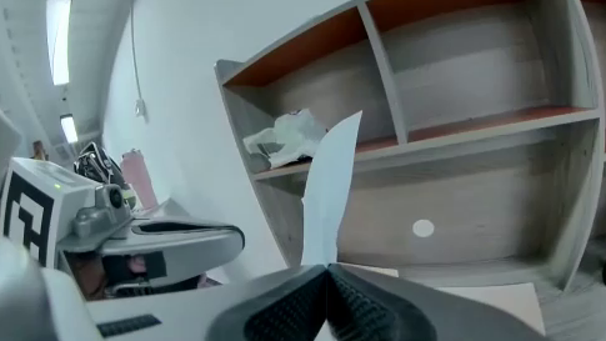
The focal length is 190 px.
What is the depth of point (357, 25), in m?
0.26
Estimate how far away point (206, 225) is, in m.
0.14
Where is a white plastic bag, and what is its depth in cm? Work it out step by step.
Pixel: (296, 136)
Edges: (278, 118), (292, 160)
Apparent size = √((292 − 278)² + (160 − 118)²) = 44 px
Actual size ≈ 7.9 cm
Depth = focal length × actual size / apparent size = 190 × 7.9 / 44 = 34.1 cm
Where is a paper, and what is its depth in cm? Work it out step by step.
Pixel: (326, 185)
Edges: (307, 183), (347, 191)
Apparent size = √((347 − 307)² + (191 − 183)²) = 41 px
Actual size ≈ 3.0 cm
Depth = focal length × actual size / apparent size = 190 × 3.0 / 41 = 13.9 cm
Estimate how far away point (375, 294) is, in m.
0.07
